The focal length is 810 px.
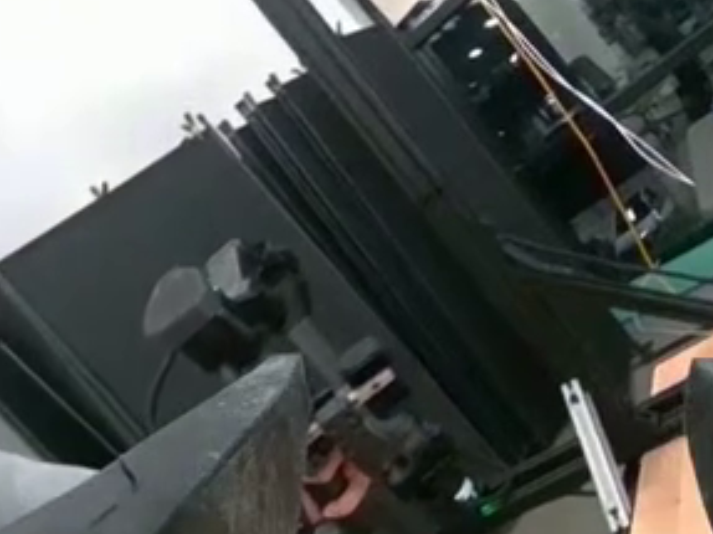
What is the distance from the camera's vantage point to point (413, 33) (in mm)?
3594

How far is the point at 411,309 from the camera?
2.944 metres

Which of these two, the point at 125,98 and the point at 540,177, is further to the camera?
the point at 540,177

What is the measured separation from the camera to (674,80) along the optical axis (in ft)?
11.364

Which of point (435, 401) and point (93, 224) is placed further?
point (435, 401)

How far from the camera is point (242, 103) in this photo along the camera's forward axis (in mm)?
3057

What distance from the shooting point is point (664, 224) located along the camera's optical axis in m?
3.576

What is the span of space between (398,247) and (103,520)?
2.896 m

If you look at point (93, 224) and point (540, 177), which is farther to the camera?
point (540, 177)

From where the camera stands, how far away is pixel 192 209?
2660 millimetres

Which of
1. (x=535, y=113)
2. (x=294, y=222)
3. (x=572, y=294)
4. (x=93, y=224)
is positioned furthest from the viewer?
(x=535, y=113)

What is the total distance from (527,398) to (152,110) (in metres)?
1.755

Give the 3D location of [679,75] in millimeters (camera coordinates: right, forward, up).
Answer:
(1443, 3455, 855)

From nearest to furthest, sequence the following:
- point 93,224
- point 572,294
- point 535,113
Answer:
1. point 572,294
2. point 93,224
3. point 535,113

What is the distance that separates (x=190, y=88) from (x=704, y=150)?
2090mm

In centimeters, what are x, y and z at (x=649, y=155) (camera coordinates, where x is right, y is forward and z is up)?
(132.0, 350.3, 50.3)

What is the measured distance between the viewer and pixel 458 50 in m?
3.604

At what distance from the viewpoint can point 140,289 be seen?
251.1 centimetres

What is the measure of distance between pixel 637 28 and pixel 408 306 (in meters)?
1.693

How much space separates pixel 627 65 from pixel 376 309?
1670mm

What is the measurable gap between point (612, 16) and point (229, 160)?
187.7 centimetres

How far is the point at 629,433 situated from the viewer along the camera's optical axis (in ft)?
2.643

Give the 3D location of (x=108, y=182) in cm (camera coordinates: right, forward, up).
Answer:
(-84.7, 286.6, 29.3)
